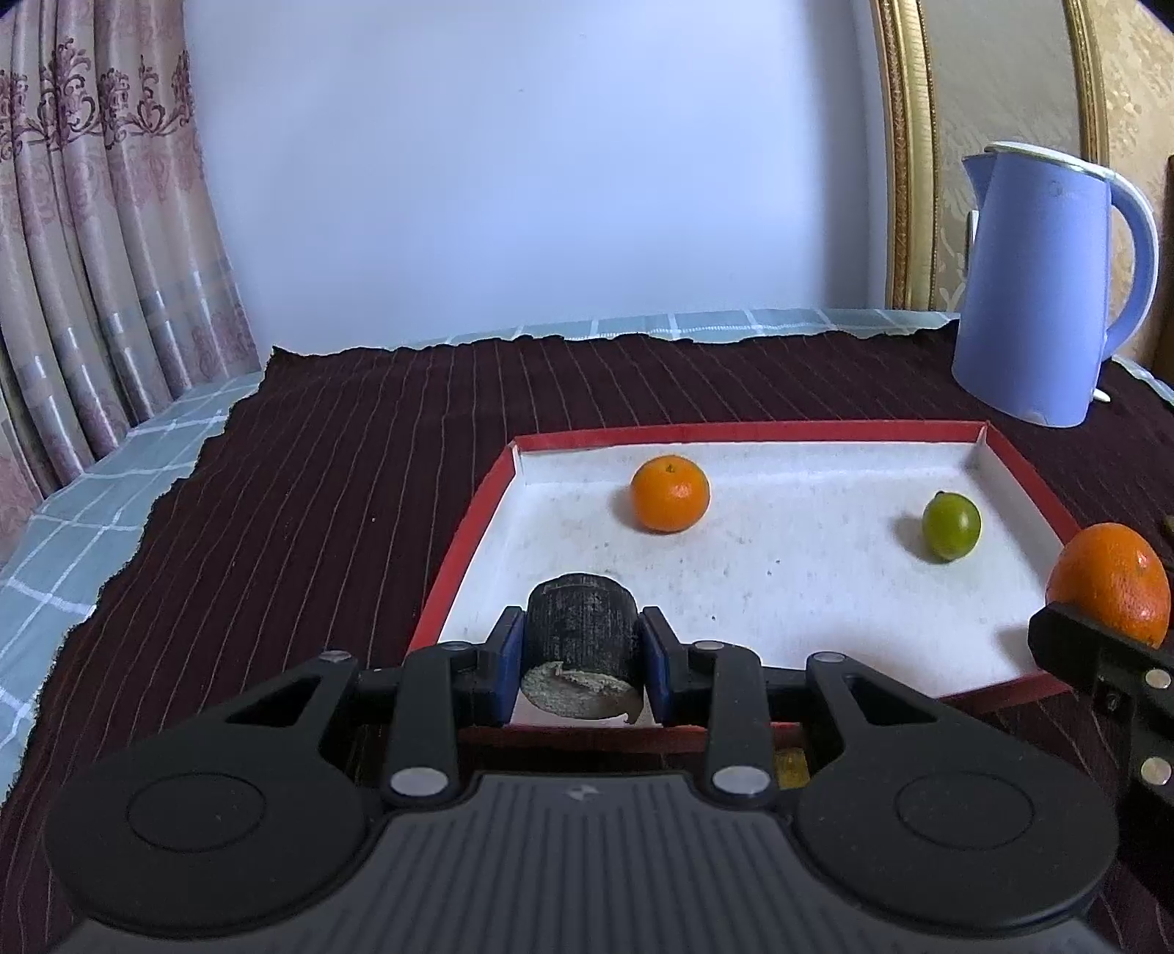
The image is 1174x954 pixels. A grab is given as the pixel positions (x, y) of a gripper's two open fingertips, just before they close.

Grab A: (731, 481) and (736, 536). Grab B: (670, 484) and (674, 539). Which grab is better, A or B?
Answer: B

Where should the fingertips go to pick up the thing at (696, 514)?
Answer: [[623, 494], [721, 528]]

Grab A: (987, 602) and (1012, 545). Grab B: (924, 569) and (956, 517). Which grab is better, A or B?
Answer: B

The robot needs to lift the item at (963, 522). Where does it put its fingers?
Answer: [[886, 513], [1006, 569]]

